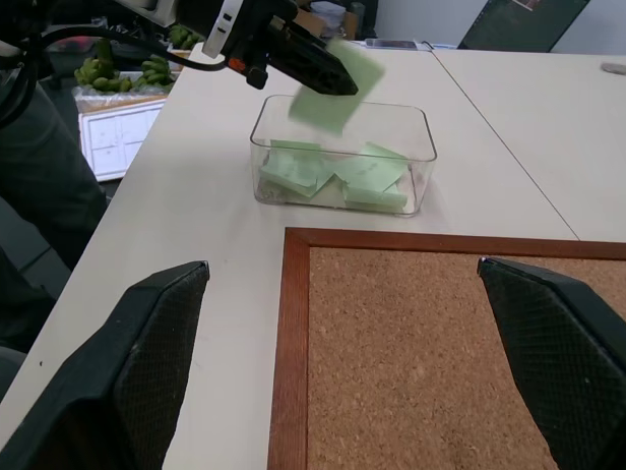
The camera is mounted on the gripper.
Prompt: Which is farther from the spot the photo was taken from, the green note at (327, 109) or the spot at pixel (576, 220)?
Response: The spot at pixel (576, 220).

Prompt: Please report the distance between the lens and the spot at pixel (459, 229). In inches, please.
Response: 14.1 in.

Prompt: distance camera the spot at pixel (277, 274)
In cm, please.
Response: 30.4 cm.

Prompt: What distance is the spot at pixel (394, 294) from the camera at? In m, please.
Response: 0.292 m.

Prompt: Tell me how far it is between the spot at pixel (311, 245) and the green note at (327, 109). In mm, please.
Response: 108 mm.

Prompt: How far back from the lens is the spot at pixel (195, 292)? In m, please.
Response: 0.092 m.

